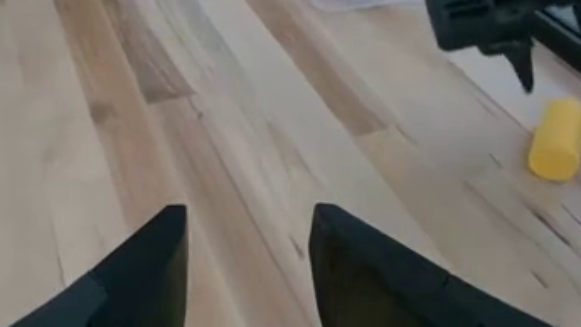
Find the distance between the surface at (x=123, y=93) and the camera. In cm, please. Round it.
~41cm
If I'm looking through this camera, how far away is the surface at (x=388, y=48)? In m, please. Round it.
~0.50m
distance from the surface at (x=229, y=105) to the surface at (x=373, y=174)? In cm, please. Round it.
~12cm
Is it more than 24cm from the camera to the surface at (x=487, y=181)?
Yes
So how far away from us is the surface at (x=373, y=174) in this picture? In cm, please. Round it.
~39cm
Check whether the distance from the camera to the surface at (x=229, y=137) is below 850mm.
Yes
